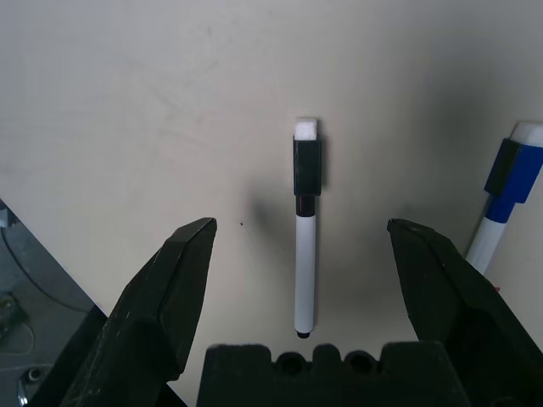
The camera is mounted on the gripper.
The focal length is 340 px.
When pixel (140, 380) and pixel (78, 79) are compared by camera distance, the farther is pixel (78, 79).
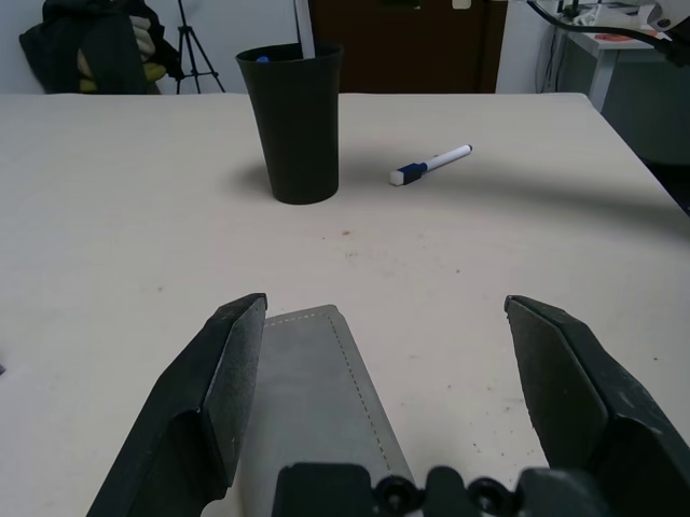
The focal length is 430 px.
When pixel (249, 481) and pixel (513, 415) are compared by camera distance, the farther is pixel (513, 415).
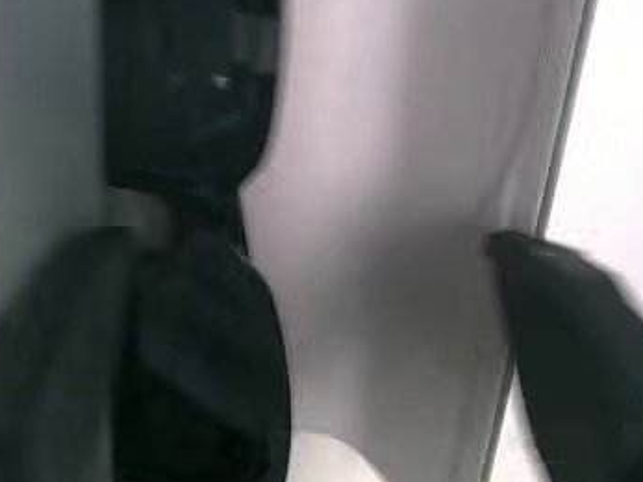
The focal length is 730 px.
When pixel (605, 182) and pixel (282, 271) are compared by camera distance, the farther is pixel (605, 182).
